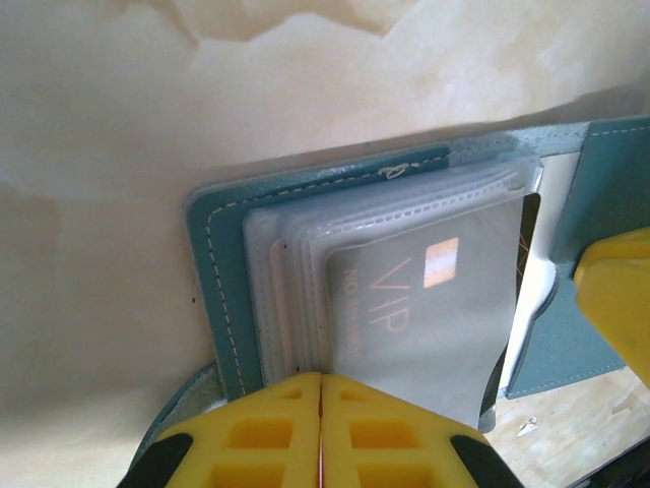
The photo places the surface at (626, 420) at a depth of 261 mm.
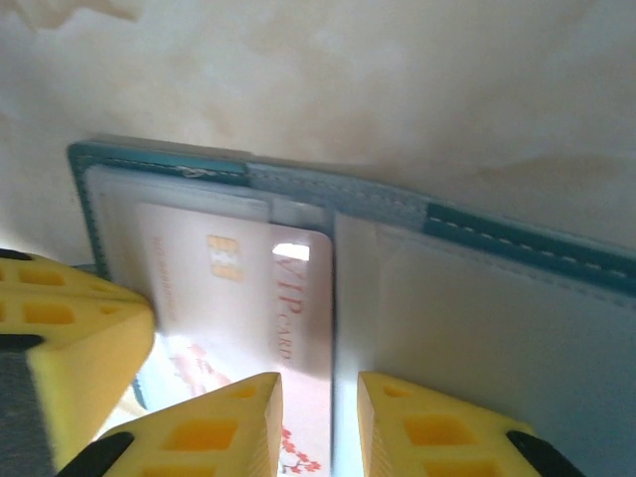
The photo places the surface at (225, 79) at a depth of 84 mm.
